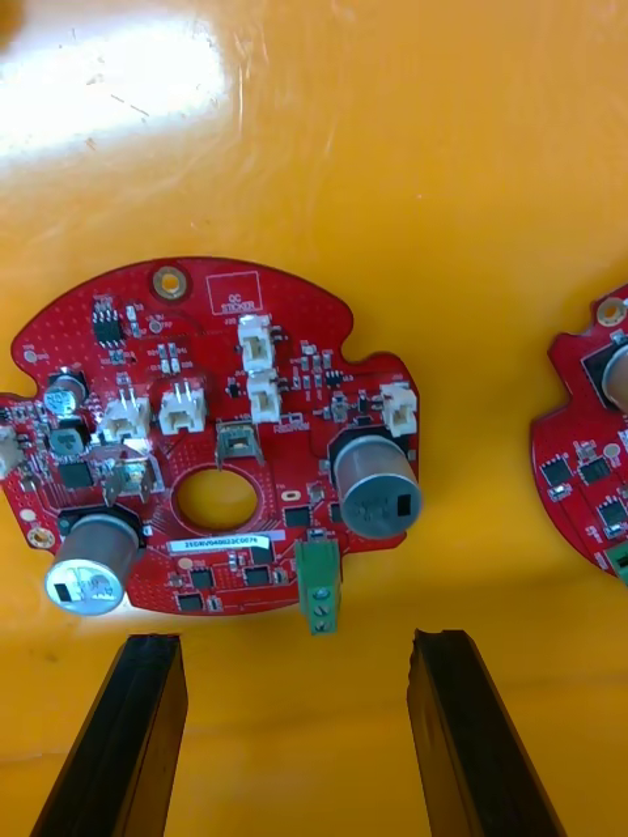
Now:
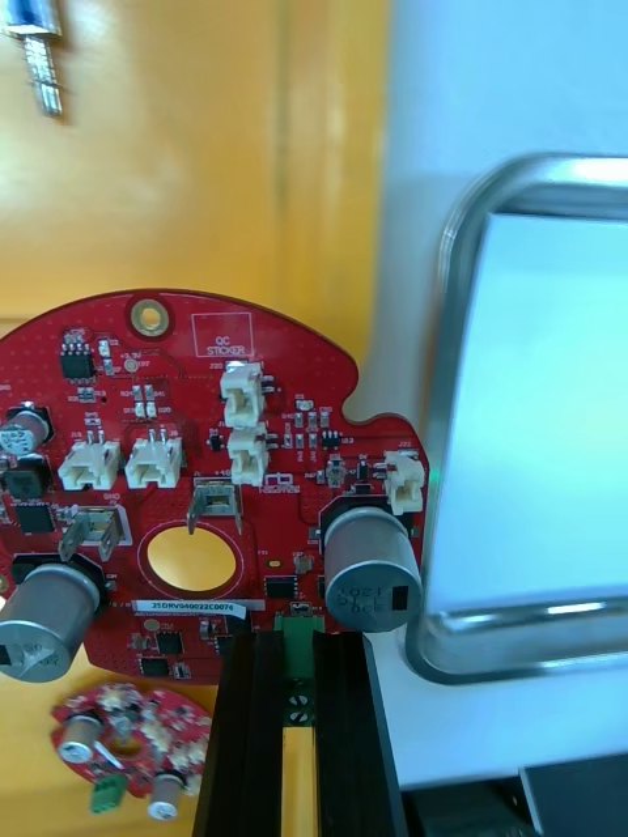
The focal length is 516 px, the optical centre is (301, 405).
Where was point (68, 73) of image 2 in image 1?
out of view
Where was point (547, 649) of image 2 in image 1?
out of view
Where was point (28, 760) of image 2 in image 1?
[469, 502]
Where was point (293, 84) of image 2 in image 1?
out of view
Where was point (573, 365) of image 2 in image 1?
out of view
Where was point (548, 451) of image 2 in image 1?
out of view
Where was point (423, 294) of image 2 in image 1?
out of view
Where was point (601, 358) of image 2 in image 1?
out of view
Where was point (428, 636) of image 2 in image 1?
out of view
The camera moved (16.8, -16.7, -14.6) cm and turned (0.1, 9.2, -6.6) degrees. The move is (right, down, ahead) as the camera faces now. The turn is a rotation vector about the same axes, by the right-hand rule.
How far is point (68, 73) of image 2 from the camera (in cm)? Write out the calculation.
In image 1: out of view, so can't triangulate
Estimated depth ≈ 18.1 cm
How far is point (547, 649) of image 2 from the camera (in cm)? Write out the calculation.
In image 1: out of view, so can't triangulate
Estimated depth ≈ 28.8 cm
